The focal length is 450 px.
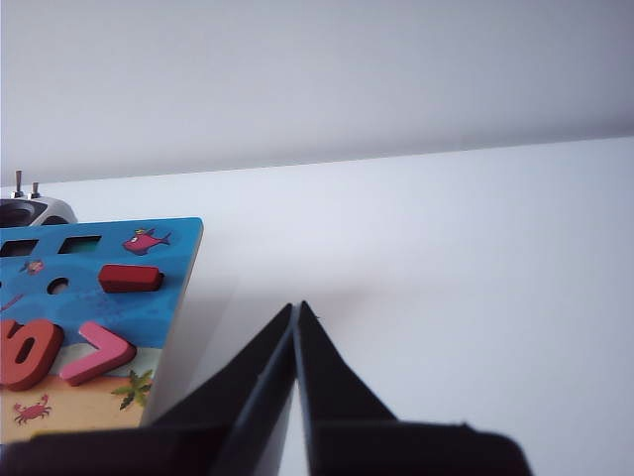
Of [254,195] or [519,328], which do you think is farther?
[254,195]

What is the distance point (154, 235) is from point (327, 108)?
0.297m

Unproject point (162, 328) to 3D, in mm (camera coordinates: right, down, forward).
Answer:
(-87, 50, 245)

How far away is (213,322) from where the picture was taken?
0.306m

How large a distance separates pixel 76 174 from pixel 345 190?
380mm

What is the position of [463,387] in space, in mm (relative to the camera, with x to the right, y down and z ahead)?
(73, 78, 236)

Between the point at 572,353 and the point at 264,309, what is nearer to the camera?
the point at 572,353

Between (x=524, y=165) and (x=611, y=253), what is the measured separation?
0.166 metres

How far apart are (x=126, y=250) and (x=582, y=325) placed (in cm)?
28.0

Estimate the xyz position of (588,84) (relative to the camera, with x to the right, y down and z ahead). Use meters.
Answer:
(0.281, -0.160, 0.478)

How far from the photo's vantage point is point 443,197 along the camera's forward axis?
1.393ft

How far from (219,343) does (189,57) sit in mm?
357

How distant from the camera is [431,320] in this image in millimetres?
281

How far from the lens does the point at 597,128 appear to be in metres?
0.503

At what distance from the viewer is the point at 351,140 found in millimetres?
544

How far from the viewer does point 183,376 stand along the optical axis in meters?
0.267

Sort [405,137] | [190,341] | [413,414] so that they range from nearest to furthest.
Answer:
[413,414], [190,341], [405,137]

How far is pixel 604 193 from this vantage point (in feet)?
1.286

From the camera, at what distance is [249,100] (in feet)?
1.730

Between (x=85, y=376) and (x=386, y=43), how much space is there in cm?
41.6

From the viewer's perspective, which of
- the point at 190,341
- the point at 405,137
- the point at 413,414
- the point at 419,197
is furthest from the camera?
the point at 405,137

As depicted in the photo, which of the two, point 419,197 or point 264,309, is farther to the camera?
point 419,197

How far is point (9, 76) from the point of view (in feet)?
1.769
